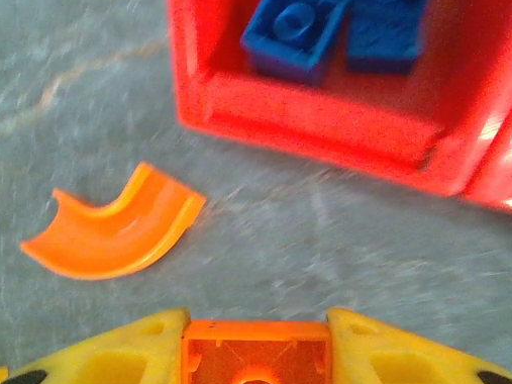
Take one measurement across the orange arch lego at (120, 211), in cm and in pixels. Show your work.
Real size ≈ 6.2 cm
Opposite edges: (78, 278), (149, 166)
Apparent size = √((149 − 78)² + (278 − 166)²) = 133 px
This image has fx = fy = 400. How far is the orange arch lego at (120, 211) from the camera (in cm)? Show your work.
Distance from the camera = focal length × real size ÷ apparent size = 400 × 6.2 ÷ 133 = 18.6 cm
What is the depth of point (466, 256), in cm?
17.5
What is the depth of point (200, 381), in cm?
8.4
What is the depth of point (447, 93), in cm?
16.2
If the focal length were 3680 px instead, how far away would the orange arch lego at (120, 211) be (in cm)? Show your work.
Distance from the camera = focal length × real size ÷ apparent size = 3680 × 6.2 ÷ 133 = 171.5 cm
